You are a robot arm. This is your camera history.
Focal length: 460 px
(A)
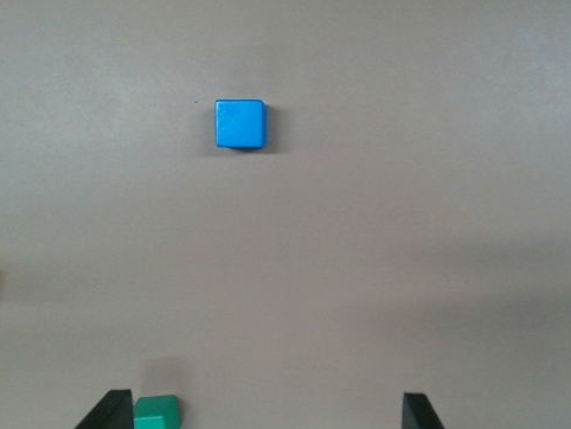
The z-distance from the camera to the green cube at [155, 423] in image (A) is 54 cm.
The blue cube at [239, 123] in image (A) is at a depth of 49 cm.
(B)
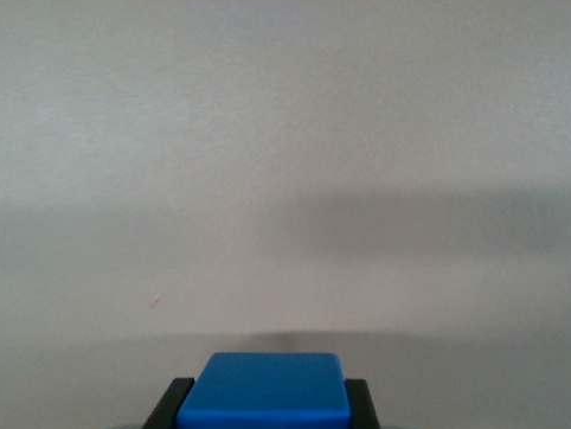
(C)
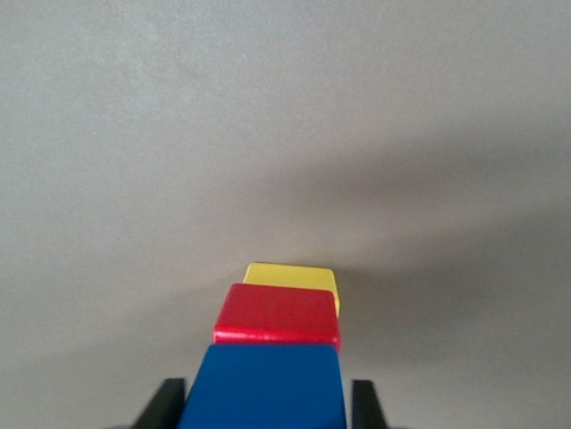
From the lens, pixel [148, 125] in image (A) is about 54 cm away.
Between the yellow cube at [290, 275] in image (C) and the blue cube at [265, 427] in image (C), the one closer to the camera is the blue cube.
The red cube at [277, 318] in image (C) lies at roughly 18 cm from the camera.
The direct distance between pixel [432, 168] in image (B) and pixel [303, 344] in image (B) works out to 10 cm.
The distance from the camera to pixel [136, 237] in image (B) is 21 cm.
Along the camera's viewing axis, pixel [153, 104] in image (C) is 25 cm out.
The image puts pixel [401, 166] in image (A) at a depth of 53 cm.
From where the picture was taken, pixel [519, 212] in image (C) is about 26 cm away.
